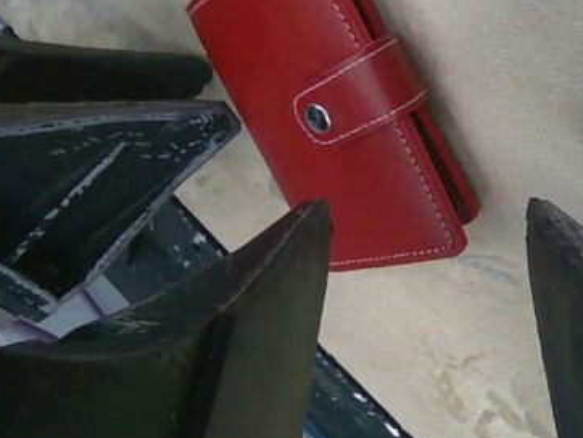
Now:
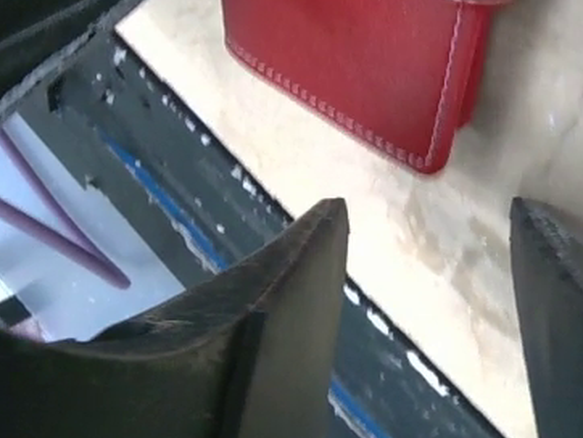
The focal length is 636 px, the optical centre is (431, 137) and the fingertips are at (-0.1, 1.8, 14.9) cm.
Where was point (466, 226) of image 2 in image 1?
[484, 395]
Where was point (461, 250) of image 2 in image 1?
[481, 410]
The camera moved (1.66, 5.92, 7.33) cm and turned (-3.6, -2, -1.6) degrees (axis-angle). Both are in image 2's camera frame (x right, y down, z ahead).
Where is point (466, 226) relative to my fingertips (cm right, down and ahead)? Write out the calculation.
In image 1: (484, 395)
Lens distortion: small
With the camera's turn undone = (484, 395) rotated by (3.6, 2, 1.6) degrees = (498, 352)
Parallax in y = 352 − 226 = 126 px
Pixels from centre = 352 − 137 = 215 px
Depth = (focal length × move down − pixels from centre × move ahead) / parallax = (636 × 5.92 − 215 × 7.33) / 126 = (3765.12 − 1575.95) / 126 = 2189.17 / 126 = 17.4 cm
Right of the camera = (x − centre x) × depth / focal length = (466 − 431) × 17.4 / 636 = 1.0 cm
Down from the camera = (y − centre y) × depth / focal length = (226 − 137) × 17.4 / 636 = 2.4 cm
Offset = (right, down, depth) − fingertips = (1.0, 2.4, 17.4) − (-0.1, 1.8, 14.9) = (1.1, 0.6, 2.5) cm
Would closing now pinch that exact spot? no
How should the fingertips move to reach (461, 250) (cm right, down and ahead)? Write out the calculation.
In image 1: (481, 410)
Lens distortion: small
With the camera's turn undone = (481, 410) rotated by (3.6, 2, 1.6) degrees = (495, 366)
Parallax in y = 366 − 250 = 116 px
Pixels from centre = 366 − 137 = 229 px
Depth = (focal length × move down − pixels from centre × move ahead) / parallax = (636 × 5.92 − 229 × 7.33) / 116 = (3765.12 − 1678.57) / 116 = 2086.55 / 116 = 18.0 cm
Right of the camera = (x − centre x) × depth / focal length = (461 − 431) × 18.0 / 636 = 0.8 cm
Down from the camera = (y − centre y) × depth / focal length = (250 − 137) × 18.0 / 636 = 3.2 cm
Offset = (right, down, depth) − fingertips = (0.8, 3.2, 18.0) − (-0.1, 1.8, 14.9) = (0.9, 1.4, 3.1) cm
Would closing now pinch that exact spot? no
